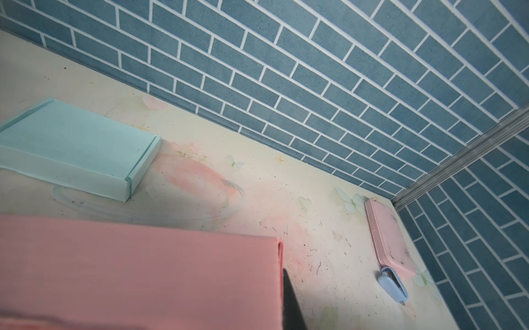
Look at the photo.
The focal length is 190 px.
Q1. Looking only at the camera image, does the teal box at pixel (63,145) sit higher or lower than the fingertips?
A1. higher

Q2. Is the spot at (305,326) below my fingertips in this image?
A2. yes

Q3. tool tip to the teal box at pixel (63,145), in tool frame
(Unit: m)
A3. left 0.27 m, then up 0.01 m, then forward 0.18 m

